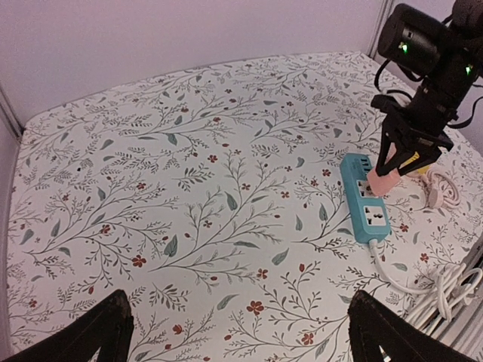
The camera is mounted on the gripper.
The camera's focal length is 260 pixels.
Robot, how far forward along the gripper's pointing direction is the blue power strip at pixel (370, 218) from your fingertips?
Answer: 22.4 centimetres.
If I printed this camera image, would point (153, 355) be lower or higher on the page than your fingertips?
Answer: Lower.
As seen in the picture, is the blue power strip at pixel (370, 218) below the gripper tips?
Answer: No.
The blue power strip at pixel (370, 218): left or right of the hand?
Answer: Right.
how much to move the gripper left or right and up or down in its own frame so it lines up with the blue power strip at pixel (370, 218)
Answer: 19.1 centimetres right, then 11.2 centimetres down.
